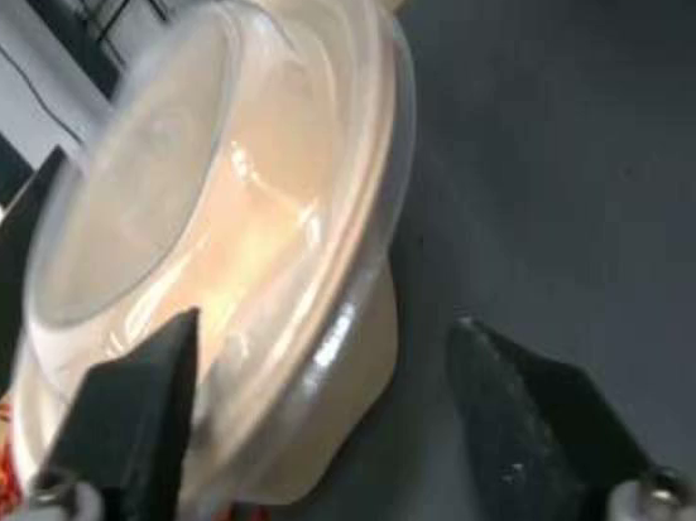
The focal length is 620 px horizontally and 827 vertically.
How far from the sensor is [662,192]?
15.7cm

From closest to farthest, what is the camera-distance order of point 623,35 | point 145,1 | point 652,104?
1. point 652,104
2. point 623,35
3. point 145,1

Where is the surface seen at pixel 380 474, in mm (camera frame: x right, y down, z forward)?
(9, 45, 169)

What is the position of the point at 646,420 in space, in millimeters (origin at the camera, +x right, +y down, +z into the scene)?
(59, 24, 129)

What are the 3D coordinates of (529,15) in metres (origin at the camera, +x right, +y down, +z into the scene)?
(0.066, -0.067, 0.243)

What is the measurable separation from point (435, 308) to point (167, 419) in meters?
0.105

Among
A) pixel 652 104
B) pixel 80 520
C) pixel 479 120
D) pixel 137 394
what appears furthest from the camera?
pixel 479 120

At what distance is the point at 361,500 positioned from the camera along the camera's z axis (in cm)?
16.9

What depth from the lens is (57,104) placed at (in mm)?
1003

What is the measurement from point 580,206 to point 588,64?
0.153 feet

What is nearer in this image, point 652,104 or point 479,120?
point 652,104

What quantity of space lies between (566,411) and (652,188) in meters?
0.074

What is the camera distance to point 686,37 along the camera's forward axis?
180 mm

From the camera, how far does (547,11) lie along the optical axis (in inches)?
9.30

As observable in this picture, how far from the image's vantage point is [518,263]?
6.97 inches

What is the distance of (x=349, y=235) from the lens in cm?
14.7

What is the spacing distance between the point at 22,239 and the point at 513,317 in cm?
45.2

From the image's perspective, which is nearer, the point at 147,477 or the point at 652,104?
the point at 147,477

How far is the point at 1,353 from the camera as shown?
51.5 centimetres

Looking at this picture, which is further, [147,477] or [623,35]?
[623,35]

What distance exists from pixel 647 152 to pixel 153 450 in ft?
0.445

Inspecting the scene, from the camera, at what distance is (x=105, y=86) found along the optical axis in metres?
1.191

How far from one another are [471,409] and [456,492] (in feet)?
0.090
